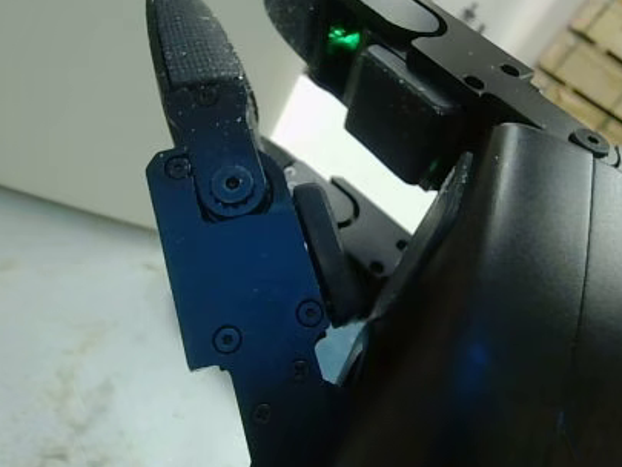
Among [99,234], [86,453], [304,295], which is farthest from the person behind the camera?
[99,234]

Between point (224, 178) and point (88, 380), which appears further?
point (88, 380)

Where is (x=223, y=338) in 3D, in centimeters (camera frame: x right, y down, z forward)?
(-1.3, 1.6, 7.1)

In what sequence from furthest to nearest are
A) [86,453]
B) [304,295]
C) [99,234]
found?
[99,234], [86,453], [304,295]

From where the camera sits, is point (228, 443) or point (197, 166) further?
point (228, 443)

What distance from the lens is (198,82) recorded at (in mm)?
76

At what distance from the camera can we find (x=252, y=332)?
7.1 centimetres

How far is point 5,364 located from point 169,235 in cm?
11.7

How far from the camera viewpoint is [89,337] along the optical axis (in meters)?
0.172

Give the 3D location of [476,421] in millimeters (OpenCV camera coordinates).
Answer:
(18, 20, 48)

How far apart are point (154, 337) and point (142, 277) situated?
3.0cm

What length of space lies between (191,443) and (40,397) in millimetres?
49

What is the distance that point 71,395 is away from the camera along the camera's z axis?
15.5 cm

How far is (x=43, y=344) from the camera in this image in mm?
163

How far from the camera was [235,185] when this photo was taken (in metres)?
0.073

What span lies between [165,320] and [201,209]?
12.9 cm

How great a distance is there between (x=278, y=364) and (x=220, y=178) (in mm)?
30

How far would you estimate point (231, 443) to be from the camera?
164 mm

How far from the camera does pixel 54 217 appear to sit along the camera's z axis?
0.675 feet

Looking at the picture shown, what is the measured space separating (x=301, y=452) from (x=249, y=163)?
0.044 meters

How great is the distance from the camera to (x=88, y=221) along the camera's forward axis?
0.212 meters

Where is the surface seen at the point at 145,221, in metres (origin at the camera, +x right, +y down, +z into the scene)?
(-0.074, -0.005, 0.215)

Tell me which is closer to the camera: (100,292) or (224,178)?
(224,178)
